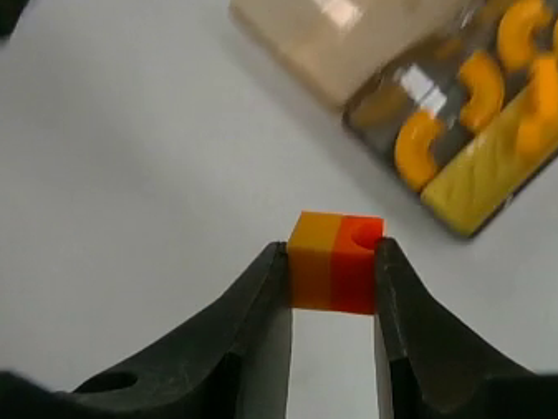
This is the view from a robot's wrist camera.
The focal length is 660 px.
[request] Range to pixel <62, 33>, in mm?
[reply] About 415 millimeters
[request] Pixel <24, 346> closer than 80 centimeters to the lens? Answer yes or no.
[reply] Yes
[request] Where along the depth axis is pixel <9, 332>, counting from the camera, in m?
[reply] About 0.393 meters
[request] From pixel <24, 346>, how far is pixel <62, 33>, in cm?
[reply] About 18.7 centimeters
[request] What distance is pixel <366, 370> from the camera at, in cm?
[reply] About 7.8 centimeters
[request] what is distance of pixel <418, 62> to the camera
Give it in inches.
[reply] About 12.3 inches
